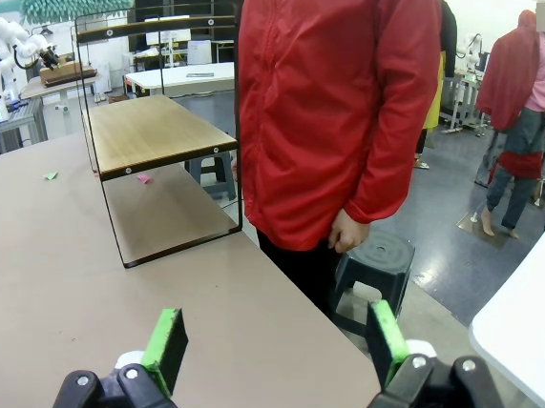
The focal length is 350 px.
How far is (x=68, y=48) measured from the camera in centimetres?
452.5

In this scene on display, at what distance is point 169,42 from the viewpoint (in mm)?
4743

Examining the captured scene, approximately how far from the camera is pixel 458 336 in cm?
136.2

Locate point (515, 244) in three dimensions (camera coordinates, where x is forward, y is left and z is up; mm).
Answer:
(2009, -1744, -272)

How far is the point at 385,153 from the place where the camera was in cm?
56.4

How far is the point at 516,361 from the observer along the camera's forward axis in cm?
33.8

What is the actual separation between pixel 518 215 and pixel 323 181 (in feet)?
6.832

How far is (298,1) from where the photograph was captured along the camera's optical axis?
1.699 feet

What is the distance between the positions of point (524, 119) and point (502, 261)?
917 millimetres

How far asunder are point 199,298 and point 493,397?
41.5 cm

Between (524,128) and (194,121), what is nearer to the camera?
(194,121)

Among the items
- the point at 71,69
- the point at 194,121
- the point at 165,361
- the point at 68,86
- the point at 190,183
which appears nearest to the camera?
the point at 165,361

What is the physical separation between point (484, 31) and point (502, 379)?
18.682 ft

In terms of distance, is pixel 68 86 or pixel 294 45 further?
pixel 68 86

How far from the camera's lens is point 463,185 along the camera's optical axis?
9.093ft

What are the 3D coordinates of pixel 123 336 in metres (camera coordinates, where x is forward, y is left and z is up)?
(0.379, 0.186, -0.166)

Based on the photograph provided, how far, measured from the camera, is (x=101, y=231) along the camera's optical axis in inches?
22.23

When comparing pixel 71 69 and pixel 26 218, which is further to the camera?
pixel 71 69

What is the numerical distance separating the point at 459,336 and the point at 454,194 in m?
1.581

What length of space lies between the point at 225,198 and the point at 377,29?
1990 millimetres

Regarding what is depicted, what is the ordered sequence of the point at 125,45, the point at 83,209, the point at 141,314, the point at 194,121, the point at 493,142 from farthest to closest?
the point at 125,45 → the point at 493,142 → the point at 83,209 → the point at 194,121 → the point at 141,314

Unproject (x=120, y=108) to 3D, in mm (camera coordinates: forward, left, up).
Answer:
(683, 331, 213)

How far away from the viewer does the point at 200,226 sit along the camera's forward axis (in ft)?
1.956
